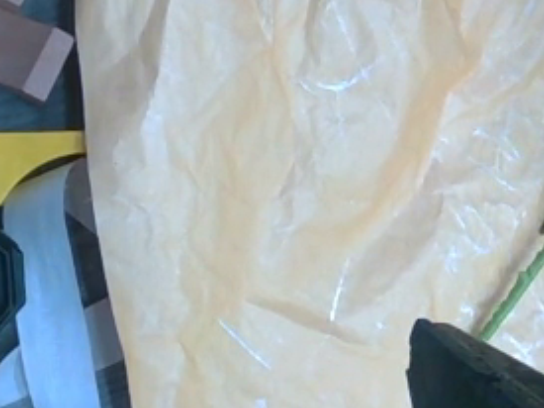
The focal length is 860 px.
Can you tell if point (60, 46) is closer to the camera than point (529, 224)? Answer yes or no. -> yes
Can you tell if point (511, 353) is closer to the camera than point (204, 345)? Answer yes or no. -> no
please estimate depth for point (384, 62)
(in cm) Roughly is fine. -> 33 centimetres
distance point (204, 345) and point (331, 401)
(in cm) Roughly is fine. -> 6 centimetres
How far does point (60, 46) sit from point (384, 62)? (in cm) Roughly is fine. -> 12 centimetres
Compute the norm of the vector from point (416, 246) to point (511, 353). (in cm) Roughly is fine. -> 7 centimetres
From the camera's point of view, is point (416, 246) more than 60 centimetres away? Answer yes or no. -> no
Need depth of point (331, 401) from the camera. (in cm) Roughly is fine. -> 34 centimetres
